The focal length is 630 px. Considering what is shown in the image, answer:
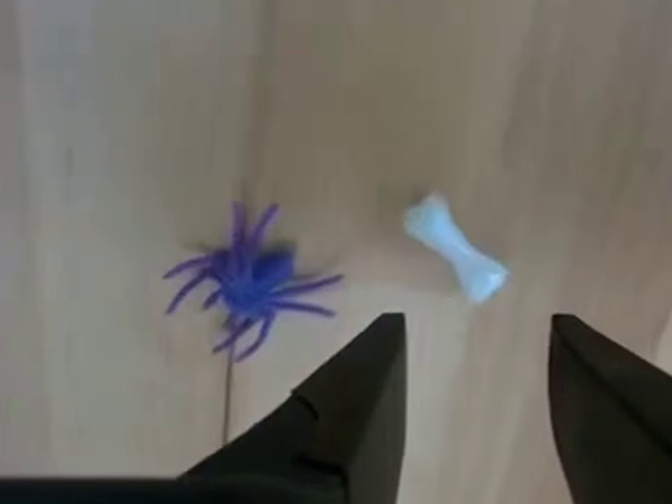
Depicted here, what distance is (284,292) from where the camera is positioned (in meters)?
0.13

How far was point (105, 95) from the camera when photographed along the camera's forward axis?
4.74 inches

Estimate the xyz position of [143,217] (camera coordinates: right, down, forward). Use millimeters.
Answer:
(-37, -7, 129)

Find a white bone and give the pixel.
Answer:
[456,250]

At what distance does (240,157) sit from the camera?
12.3 centimetres

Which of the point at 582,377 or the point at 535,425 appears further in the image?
the point at 535,425

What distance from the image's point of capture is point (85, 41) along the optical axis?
0.12 meters

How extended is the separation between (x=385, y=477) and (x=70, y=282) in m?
0.09

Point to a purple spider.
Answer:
(246,280)

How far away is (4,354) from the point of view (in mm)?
145

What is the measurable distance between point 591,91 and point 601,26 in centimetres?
1.2

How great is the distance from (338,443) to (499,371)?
82 millimetres

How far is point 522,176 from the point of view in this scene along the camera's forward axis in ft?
0.39

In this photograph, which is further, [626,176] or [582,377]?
[626,176]

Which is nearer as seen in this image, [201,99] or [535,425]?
[201,99]

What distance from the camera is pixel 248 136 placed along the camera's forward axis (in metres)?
0.12

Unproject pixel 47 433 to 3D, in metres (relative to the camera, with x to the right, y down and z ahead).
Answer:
(-0.064, 0.041, 0.153)

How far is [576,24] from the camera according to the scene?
107 millimetres

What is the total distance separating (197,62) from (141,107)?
0.045 ft
